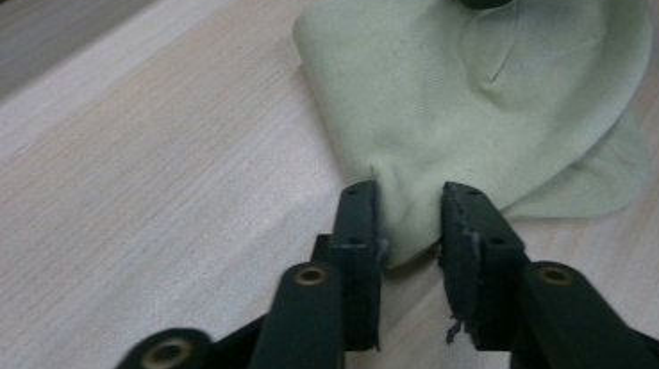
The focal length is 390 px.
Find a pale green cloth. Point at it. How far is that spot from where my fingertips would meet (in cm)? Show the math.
Where the fingertips would meet: at (413, 209), depth ~ 11.2 cm
Pale green cloth: at (472, 97), depth ~ 10.6 cm
Forward = object depth - fingertip depth = 10.6 - 11.2 = -0.6 cm
Right of the fingertips ~ 1.6 cm
Down from the fingertips ~ -3.1 cm
Distance = sqrt(forward**2 + right**2 + down**2) = sqrt((-0.6)**2 + 1.6**2 + (-3.1)**2) = 3.5 cm
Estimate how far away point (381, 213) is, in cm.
9.1
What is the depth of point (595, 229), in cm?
11.7
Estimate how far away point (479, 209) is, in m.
0.081
